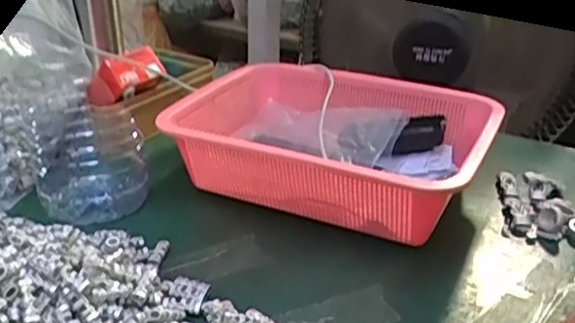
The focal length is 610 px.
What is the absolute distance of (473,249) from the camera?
52.5cm

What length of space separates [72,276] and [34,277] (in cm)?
2.5

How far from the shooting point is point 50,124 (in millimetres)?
616

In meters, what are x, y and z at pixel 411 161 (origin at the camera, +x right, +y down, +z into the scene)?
(0.121, 0.000, 0.595)

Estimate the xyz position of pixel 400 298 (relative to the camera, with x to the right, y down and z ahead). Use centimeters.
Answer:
(8.7, 10.5, 47.0)

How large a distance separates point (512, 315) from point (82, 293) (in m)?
0.31

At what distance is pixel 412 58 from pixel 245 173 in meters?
0.28

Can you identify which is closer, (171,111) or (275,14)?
(171,111)

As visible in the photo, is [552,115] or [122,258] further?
[552,115]

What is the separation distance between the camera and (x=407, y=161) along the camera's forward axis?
1.957 feet

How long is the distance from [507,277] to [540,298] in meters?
0.03

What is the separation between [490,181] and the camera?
0.63 m

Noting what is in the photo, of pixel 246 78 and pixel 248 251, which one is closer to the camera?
pixel 248 251

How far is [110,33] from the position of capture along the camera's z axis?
74.4cm

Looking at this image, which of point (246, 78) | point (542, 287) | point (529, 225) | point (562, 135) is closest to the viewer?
point (542, 287)

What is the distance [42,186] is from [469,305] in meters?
0.39

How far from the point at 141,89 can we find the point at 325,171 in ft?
0.89

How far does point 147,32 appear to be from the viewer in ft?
5.87

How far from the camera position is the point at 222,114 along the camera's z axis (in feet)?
2.17

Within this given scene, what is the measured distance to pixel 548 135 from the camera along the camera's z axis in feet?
2.60

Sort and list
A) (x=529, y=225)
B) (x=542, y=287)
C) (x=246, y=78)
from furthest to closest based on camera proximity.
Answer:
(x=246, y=78)
(x=529, y=225)
(x=542, y=287)

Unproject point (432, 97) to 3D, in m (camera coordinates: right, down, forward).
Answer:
(0.151, -0.066, 0.632)

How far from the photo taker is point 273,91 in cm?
69.7
